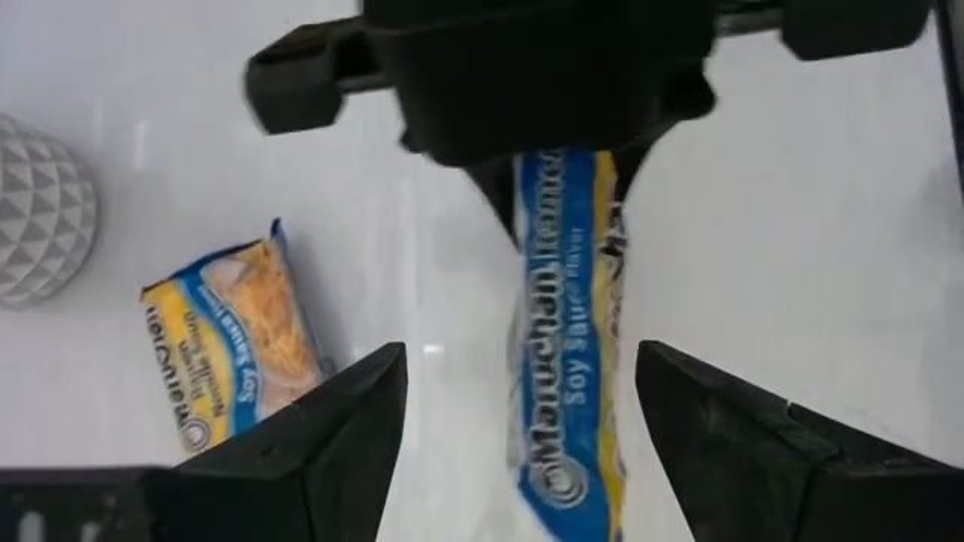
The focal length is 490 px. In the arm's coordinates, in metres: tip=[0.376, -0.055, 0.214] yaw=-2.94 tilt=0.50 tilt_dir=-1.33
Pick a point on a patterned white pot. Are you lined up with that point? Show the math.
Patterned white pot: pixel (48, 197)
Spot straight below the gripper: (525, 358)
Offset right in the image ≈ -0.285 m
Offset up in the image ≈ 0.096 m
Image right, in the arm's axes = (cos(yaw), sin(yaw)) = (cos(-2.94), sin(-2.94)) = (-0.980, -0.200)
Image up, in the arm's axes = (-sin(yaw), cos(yaw)) = (0.200, -0.980)
Move = offset right × image right + offset up × image up = -0.285 × (-0.980, -0.200) + 0.096 × (0.200, -0.980) = (0.298, -0.037) m
New position = tip + move = (0.376, -0.055) + (0.298, -0.037) = (0.674, -0.092) m
Length of the move = √(0.298² + (-0.037)²) = 0.300 m
Lined up (within 0.02 m)? 0.300 ≥ 0.02, so no
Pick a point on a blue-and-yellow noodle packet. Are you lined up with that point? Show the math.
Blue-and-yellow noodle packet: pixel (229, 325)
Spot straight below the gripper: (525, 358)
Offset right in the image ≈ -0.174 m
Offset up in the image ≈ 0.017 m
Image right, in the arm's axes = (cos(yaw), sin(yaw)) = (cos(-2.94), sin(-2.94)) = (-0.980, -0.200)
Image up, in the arm's axes = (-sin(yaw), cos(yaw)) = (0.200, -0.980)
Move = offset right × image right + offset up × image up = -0.174 × (-0.980, -0.200) + 0.017 × (0.200, -0.980) = (0.174, 0.018) m
New position = tip + move = (0.376, -0.055) + (0.174, 0.018) = (0.550, -0.037) m
Length of the move = √(0.174² + 0.018²) = 0.175 m
Lined up (within 0.02 m)? 0.175 ≥ 0.02, so no
